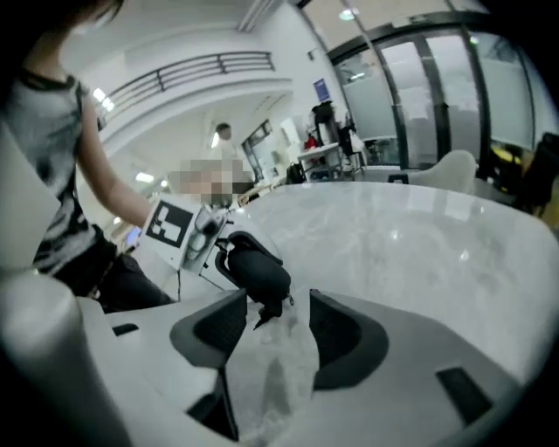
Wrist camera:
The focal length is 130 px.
What's the range from the camera to point column 374, row 254? In m, please. Tell me briefly. It's about 0.189 metres away.
As seen in the photo, which lies farther from the camera: point column 289, row 320 or point column 238, row 121? Tell me briefly. Point column 238, row 121.
I need to know: is point column 308, row 289 nearer the camera than point column 201, row 221 is? No.
What's the depth of point column 302, row 118 in this frame? In m, please. Tell me briefly. The depth is 2.584 metres.
Point column 307, row 267 — depth? In m, please. Tell me briefly. It's roughly 0.228 metres from the lens.
Roughly how far is point column 302, row 118 from point column 201, row 221 in the actual scene? In m, please. Tell me briefly. Just about 3.612 metres.
